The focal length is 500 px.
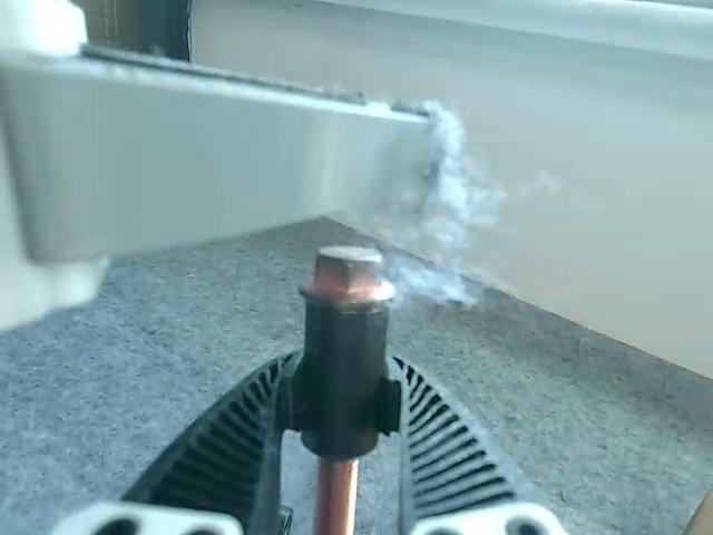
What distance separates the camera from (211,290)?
45.4 cm

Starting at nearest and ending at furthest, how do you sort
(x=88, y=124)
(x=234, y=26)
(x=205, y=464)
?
(x=88, y=124), (x=205, y=464), (x=234, y=26)

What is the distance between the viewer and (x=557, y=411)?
14.53 inches

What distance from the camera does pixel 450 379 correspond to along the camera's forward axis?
0.39 meters

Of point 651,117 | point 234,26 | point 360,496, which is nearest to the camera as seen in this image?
point 360,496

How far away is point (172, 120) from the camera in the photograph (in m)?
0.07

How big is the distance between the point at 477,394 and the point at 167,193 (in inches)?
13.37

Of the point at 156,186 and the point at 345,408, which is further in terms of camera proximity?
the point at 345,408

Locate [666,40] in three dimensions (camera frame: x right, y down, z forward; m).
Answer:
(0.216, -0.165, 0.365)

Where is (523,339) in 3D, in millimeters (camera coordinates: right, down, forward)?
(138, 64, 450)

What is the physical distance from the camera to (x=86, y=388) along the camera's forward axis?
1.083 feet

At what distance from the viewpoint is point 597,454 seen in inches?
13.25

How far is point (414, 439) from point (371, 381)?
0.02 m

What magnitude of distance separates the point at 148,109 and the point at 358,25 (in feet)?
1.74

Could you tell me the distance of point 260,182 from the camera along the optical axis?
84 mm

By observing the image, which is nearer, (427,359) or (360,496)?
(360,496)

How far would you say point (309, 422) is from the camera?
11.4 cm

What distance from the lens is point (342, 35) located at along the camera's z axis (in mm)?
555

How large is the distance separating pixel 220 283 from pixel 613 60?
1.273 feet

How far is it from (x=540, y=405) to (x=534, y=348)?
0.246 feet

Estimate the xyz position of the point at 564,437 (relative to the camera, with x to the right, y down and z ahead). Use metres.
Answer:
(0.134, 0.117, 0.347)
